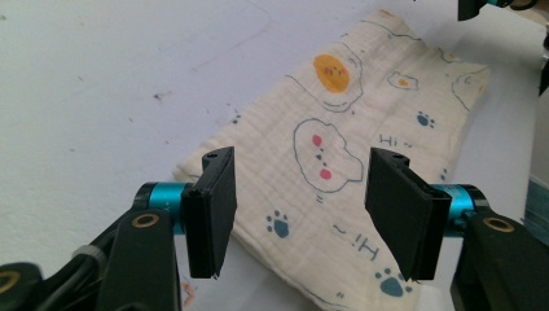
**Question:** Is it the surface at column 171, row 27 or the cloth at column 337, row 149 that's closer to the camera?
**Answer:** cloth at column 337, row 149

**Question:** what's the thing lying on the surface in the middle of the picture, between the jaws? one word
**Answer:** Cloth

**Question:** How much distance separates the camera from the surface at column 232, row 248? (in millimeters) Digits only.
**Answer:** 153

**Question:** Is the surface at column 82, row 293 farther from the camera than the surface at column 313, row 290, or is it the other way around?
**Answer:** surface at column 313, row 290

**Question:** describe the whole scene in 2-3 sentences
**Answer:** A cream cloth printed with cartoon faces, blue paw prints and the word "Hi" lies on a white surface with a few small marks on it. Two black gripper jaws with teal-blue parts behind them reach in from the left and right. Part of another dark device shows at the top right.

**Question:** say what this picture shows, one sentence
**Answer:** A robot gripper's open black jaws are over a cream patterned cloth on a white surface.

